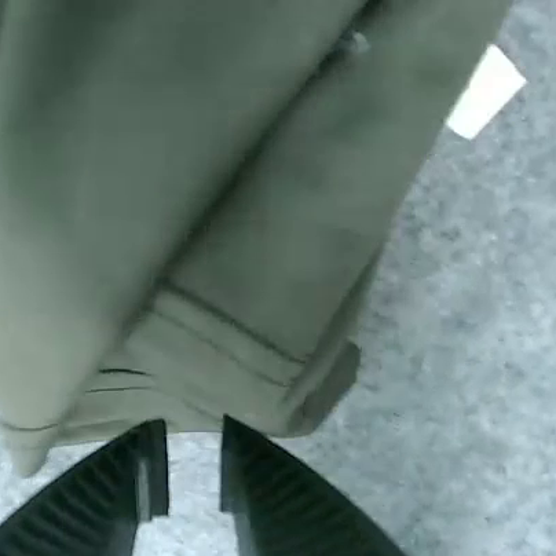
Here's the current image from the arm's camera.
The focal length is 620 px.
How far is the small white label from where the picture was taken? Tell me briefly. The range from the camera to the small white label is 6.0 in.
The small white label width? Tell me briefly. The small white label is approximately 0.4 in in width.
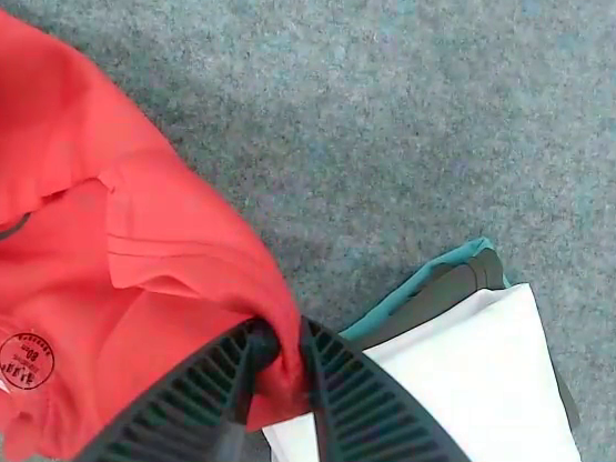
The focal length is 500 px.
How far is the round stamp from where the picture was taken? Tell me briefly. The range from the camera to the round stamp is 8.2 in.
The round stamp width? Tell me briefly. The round stamp is approximately 0.9 in in width.
